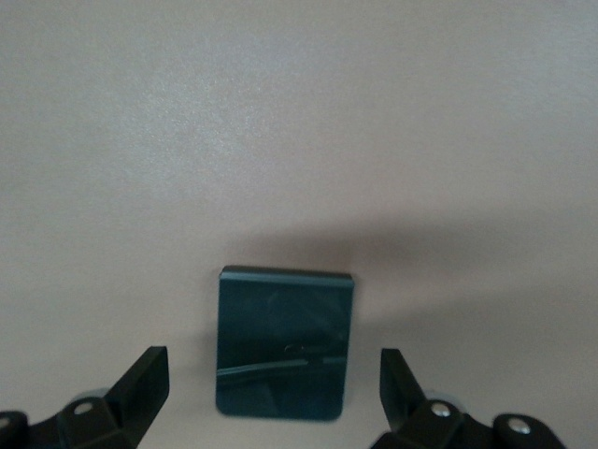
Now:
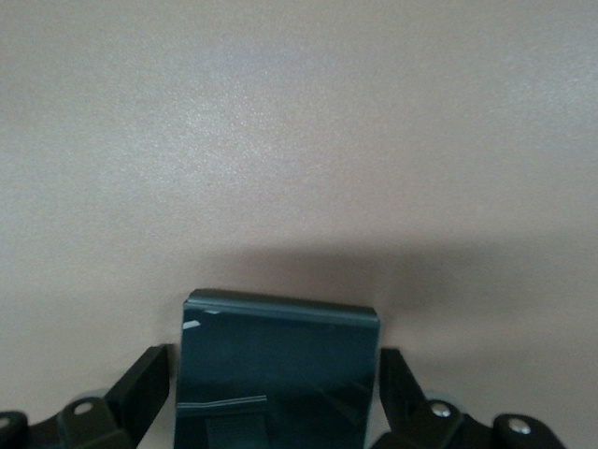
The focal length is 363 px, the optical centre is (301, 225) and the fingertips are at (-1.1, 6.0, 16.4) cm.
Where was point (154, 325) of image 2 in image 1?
[196, 292]
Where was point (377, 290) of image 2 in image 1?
[353, 261]
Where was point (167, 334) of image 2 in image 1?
[207, 299]
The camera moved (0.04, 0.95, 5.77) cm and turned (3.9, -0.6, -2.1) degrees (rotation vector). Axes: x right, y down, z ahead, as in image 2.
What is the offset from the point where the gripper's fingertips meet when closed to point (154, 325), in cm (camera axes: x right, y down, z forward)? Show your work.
Match in image 1: (196, 292)
Lens distortion: small
With the camera's turn undone = (196, 292) rotated by (-3.9, 0.6, 2.1) degrees = (196, 314)
Disparity in x = 196 - 154 = 42 px
Pixels from centre = 196 - 301 = -105 px
Depth = (focal length · move right - pixels from centre · move ahead) / disparity = (363 · 0.04 - (-105) · 5.77) / 42 = (14.52 - (-605.85)) / 42 = 620.37 / 42 = 14.8 cm
Right of the camera = (x - centre x) · depth / focal length = (154 - 301) · 14.8 / 363 = -6.0 cm
Down from the camera = (y - centre y) · depth / focal length = (325 - 225) · 14.8 / 363 = 4.1 cm
From the fingertips = (right, down, depth) - fingertips = (-6.0, 4.1, 14.8) - (-1.1, 6.0, 16.4) = (-4.9, -1.9, -1.6) cm
Between the fingers? no
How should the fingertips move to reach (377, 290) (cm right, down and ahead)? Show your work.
Match in image 1: (353, 261)
Lens distortion: small
With the camera's turn undone = (353, 261) rotated by (-3.9, 0.6, 2.1) degrees = (356, 288)
Disparity in x = 356 - 377 = -21 px
Pixels from centre = 356 - 301 = 55 px
Depth = (focal length · move right - pixels from centre · move ahead) / disparity = (363 · 0.04 - 55 · 5.77) / (-21) = (14.52 - 317.35) / (-21) = -302.83 / (-21) = 14.4 cm
Right of the camera = (x - centre x) · depth / focal length = (377 - 301) · 14.4 / 363 = 3.0 cm
Down from the camera = (y - centre y) · depth / focal length = (290 - 225) · 14.4 / 363 = 2.6 cm
From the fingertips = (right, down, depth) - fingertips = (3.0, 2.6, 14.4) - (-1.1, 6.0, 16.4) = (4.1, -3.4, -2.0) cm
Between the fingers? no
